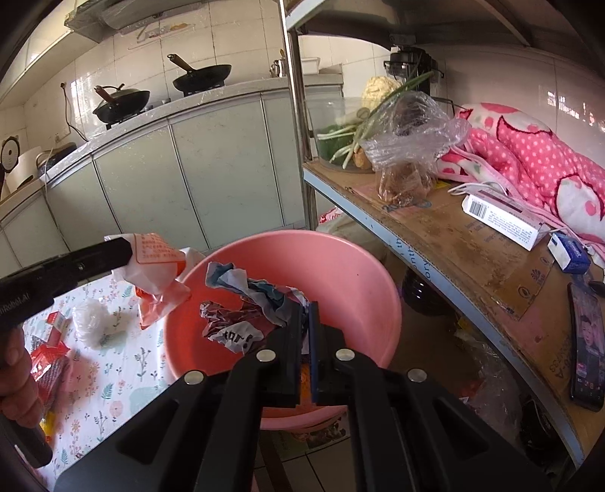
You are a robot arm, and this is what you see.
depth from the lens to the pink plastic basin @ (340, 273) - 0.280 metres
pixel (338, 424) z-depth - 0.286 metres
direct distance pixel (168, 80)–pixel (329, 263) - 1.510 metres
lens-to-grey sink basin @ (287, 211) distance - not found
